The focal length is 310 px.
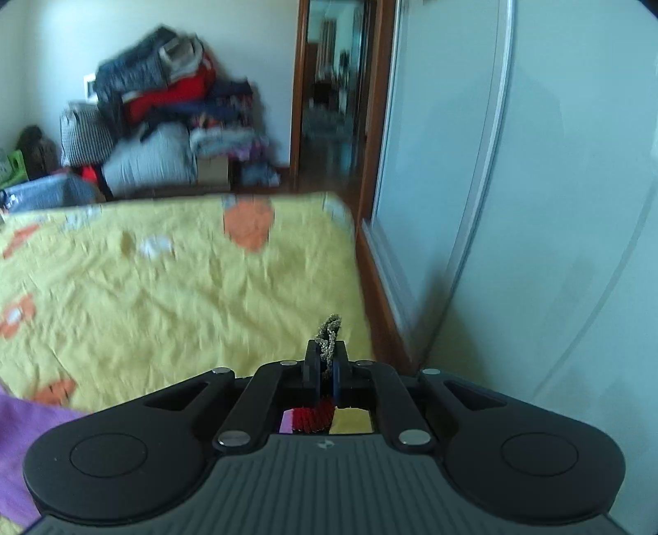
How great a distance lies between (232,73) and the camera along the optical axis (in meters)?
1.749

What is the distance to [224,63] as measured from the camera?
1693 millimetres

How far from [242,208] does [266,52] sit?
189.2 centimetres

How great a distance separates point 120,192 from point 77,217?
139.7 cm

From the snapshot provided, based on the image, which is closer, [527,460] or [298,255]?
[527,460]

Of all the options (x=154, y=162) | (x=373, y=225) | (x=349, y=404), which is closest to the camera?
(x=349, y=404)

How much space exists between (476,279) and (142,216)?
618 millimetres

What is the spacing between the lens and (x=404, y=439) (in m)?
0.055

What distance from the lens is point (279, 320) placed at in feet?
1.061

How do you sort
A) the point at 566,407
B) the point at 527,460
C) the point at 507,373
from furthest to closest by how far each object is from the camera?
the point at 507,373 > the point at 566,407 > the point at 527,460

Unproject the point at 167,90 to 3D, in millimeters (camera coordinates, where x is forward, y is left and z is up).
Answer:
(1403, 947, 1105)

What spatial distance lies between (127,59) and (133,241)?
6.248ft

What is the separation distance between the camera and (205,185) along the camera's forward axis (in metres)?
1.856

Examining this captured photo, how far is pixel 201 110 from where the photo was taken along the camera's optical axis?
157.4 cm

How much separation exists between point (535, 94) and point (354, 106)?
3719mm

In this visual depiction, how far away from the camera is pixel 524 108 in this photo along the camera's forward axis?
0.313 meters

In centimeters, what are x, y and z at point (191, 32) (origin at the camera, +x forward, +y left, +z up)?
(150.2, 95.8, 172.0)

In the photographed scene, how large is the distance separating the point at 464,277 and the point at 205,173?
179.1 cm

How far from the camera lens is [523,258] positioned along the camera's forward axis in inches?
14.01

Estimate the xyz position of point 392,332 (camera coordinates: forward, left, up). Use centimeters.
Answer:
(88.2, -19.3, -16.4)

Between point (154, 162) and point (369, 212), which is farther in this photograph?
point (154, 162)

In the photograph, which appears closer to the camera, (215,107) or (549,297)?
(549,297)

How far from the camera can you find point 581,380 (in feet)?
0.771
